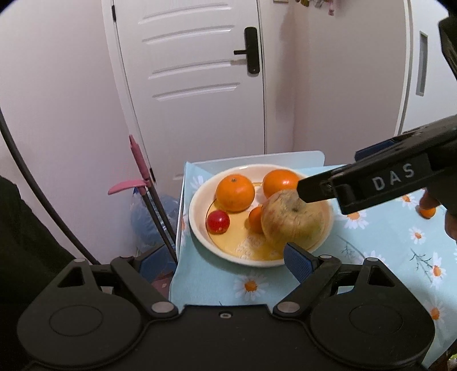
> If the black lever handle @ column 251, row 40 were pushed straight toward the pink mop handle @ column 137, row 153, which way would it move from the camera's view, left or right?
Left.
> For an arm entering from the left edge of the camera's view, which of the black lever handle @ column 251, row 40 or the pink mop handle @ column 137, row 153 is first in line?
The pink mop handle.
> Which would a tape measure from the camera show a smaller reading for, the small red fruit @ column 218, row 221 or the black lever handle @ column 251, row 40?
The small red fruit.
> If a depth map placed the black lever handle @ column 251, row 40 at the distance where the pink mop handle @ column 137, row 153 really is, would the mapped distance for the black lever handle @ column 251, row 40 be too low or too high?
Too low.
